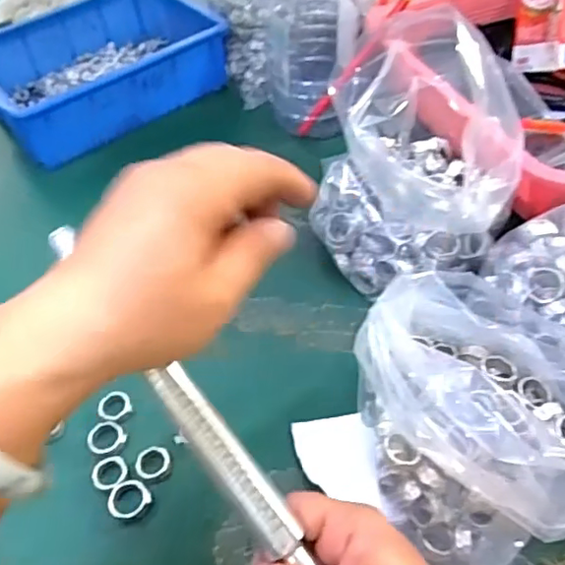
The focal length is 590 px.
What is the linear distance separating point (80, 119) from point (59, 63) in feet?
0.504

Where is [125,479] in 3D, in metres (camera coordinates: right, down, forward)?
(-0.097, 0.122, 0.362)

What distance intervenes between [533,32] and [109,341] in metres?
0.552

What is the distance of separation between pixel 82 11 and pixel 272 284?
0.429 m

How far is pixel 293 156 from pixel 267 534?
1.341 feet

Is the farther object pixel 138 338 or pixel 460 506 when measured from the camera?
pixel 460 506

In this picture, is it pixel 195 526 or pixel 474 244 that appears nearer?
pixel 195 526

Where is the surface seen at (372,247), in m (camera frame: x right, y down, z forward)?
(0.068, -0.026, 0.441)

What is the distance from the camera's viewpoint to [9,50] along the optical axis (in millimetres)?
633

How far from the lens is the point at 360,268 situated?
445mm

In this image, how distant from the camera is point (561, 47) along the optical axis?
1.802 ft

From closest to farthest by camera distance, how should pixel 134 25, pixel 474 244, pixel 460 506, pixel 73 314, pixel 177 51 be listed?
pixel 73 314 → pixel 460 506 → pixel 474 244 → pixel 177 51 → pixel 134 25

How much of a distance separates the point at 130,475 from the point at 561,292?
0.942 feet

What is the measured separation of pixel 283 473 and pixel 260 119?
38.7 centimetres

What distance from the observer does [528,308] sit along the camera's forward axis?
367 millimetres

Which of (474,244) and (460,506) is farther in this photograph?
(474,244)

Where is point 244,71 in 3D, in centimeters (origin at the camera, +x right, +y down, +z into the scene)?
(-4.0, -22.4, 62.3)

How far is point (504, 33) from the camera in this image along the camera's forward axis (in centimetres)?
61.0

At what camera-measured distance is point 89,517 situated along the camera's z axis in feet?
1.156

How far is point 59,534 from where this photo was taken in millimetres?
347

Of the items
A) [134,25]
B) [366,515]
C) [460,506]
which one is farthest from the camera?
[134,25]

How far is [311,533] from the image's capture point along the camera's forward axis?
0.282 meters

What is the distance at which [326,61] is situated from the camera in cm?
59.2
